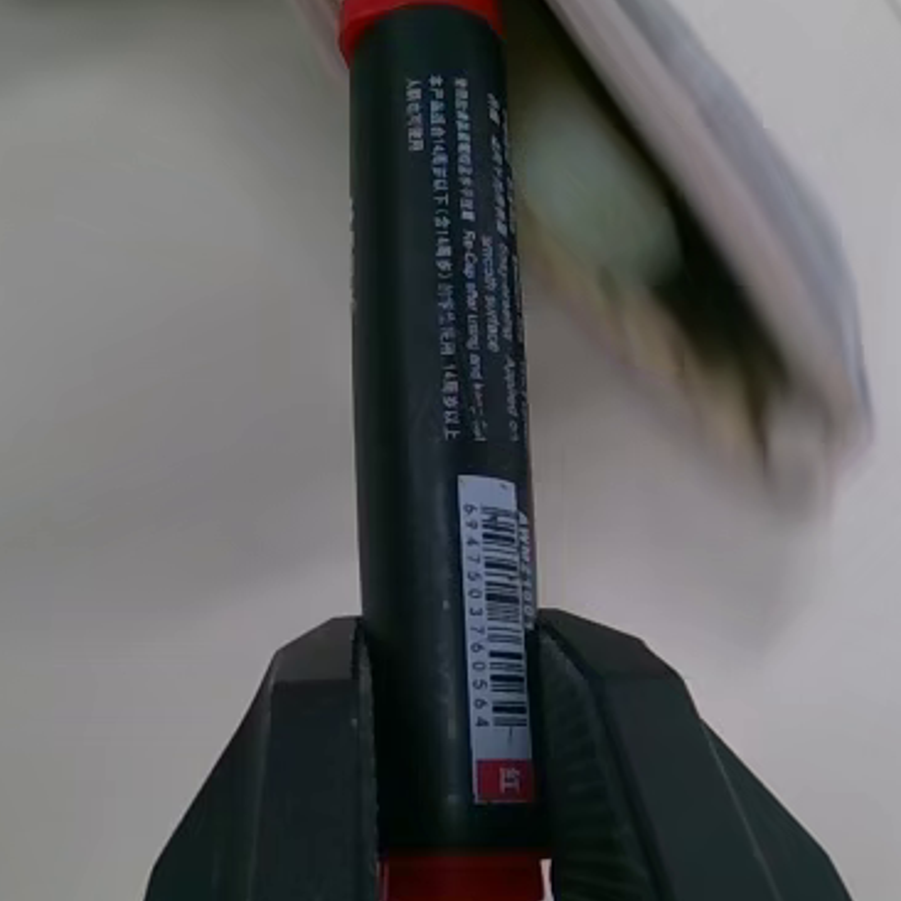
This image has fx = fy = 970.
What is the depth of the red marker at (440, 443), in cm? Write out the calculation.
Physical size ≈ 1.7 cm
Edge pixels: (356, 447), (529, 440)
Size in the image = √((529 - 356)² + (447 - 440)²) = 173 px
Distance from the camera = focal length · physical size / size in the image = 970 · 1.7 / 173 = 9.5 cm
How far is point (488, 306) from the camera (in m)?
0.096
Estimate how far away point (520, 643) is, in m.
0.088
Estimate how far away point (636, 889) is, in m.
0.062
